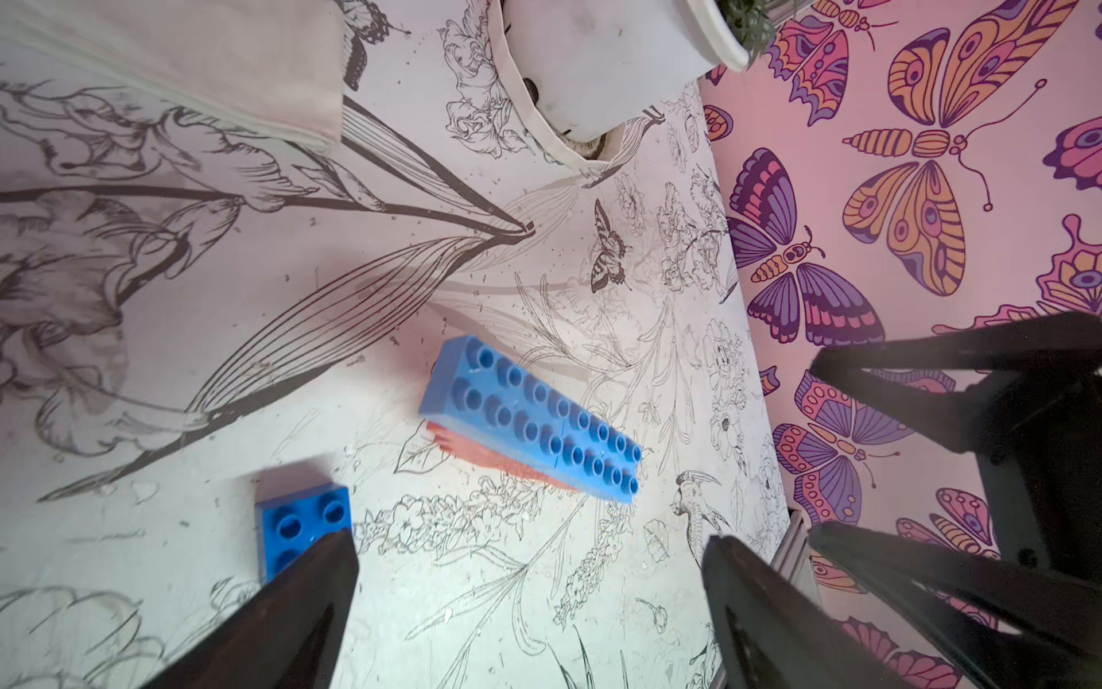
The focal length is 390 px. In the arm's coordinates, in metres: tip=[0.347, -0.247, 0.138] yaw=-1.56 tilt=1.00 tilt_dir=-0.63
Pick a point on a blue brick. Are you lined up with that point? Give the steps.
Blue brick: at (488, 400)
Where the gripper would land if it went straight down: (350, 507)
Error right in the picture ≈ 0.019 m
Error up in the picture ≈ 0.042 m
Picture right, in the arm's axes = (cos(yaw), sin(yaw)) = (cos(-1.56), sin(-1.56)) = (0.011, -1.000)
Picture up, in the arm's axes = (-sin(yaw), cos(yaw)) = (1.000, 0.011)
Move = error right · picture right + error up · picture up = 0.019 · (0.011, -1.000) + 0.042 · (1.000, 0.011) = (0.042, -0.019) m
New position = tip + move = (0.347, -0.247) + (0.042, -0.019) = (0.389, -0.266) m
Distance to move = √(0.042² + (-0.019)²) = 0.046 m
Lined up (within 0.02 m)? 0.046 ≥ 0.02, so no
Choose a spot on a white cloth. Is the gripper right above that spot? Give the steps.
White cloth: at (247, 61)
Where the gripper would land if it went straight down: (350, 507)
Error right in the picture ≈ -0.073 m
Error up in the picture ≈ 0.188 m
Picture right, in the arm's axes = (cos(yaw), sin(yaw)) = (cos(-1.56), sin(-1.56)) = (0.011, -1.000)
Picture up, in the arm's axes = (-sin(yaw), cos(yaw)) = (1.000, 0.011)
Move = error right · picture right + error up · picture up = -0.073 · (0.011, -1.000) + 0.188 · (1.000, 0.011) = (0.187, 0.075) m
New position = tip + move = (0.347, -0.247) + (0.187, 0.075) = (0.534, -0.172) m
Distance to move = √(0.187² + 0.075²) = 0.201 m
Lined up (within 0.02 m)? 0.201 ≥ 0.02, so no
